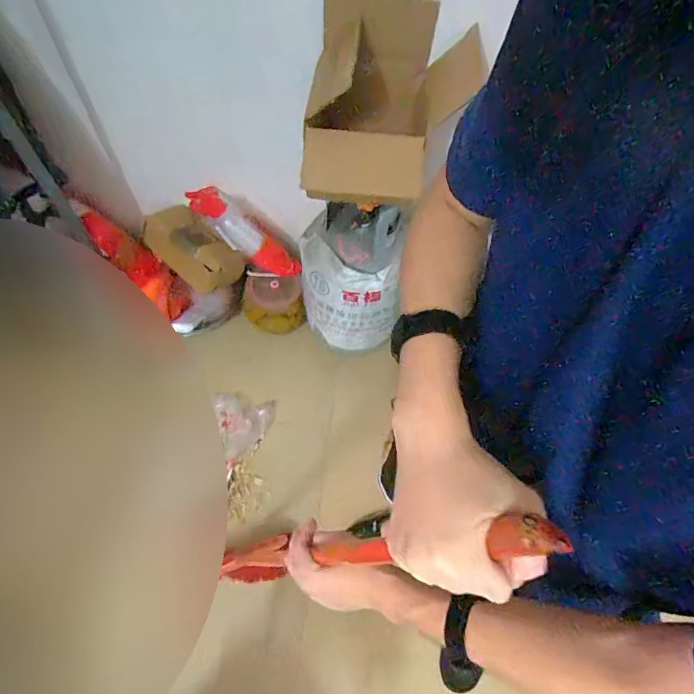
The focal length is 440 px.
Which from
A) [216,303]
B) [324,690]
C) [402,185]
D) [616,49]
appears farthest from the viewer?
[216,303]

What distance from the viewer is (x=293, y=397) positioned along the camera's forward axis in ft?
4.89

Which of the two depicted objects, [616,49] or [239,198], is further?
[239,198]

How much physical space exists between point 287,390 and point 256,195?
0.64 m

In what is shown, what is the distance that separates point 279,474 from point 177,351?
0.51 meters

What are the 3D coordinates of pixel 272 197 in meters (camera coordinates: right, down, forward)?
(-0.230, -0.461, 1.362)

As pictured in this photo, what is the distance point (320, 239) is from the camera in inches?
44.28

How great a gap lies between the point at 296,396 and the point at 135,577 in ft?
2.29

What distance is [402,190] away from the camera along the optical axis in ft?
3.21

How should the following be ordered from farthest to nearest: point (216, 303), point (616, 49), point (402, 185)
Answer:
point (216, 303)
point (402, 185)
point (616, 49)

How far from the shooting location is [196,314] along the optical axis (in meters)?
1.49

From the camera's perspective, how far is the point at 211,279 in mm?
1441

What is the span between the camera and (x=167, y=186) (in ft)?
4.20

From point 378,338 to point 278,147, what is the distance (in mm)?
606

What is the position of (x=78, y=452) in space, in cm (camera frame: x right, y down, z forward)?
(-76.2, 30.1, 125.7)

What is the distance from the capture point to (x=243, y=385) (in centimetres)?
148.6

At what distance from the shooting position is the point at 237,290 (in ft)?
4.88

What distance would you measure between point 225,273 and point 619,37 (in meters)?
1.31

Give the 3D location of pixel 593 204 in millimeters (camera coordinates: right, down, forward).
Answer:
(174, -101, 313)

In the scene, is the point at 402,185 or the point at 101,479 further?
the point at 101,479

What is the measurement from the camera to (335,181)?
0.91m

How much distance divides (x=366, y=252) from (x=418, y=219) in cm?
15.2

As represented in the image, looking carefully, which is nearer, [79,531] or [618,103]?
[618,103]
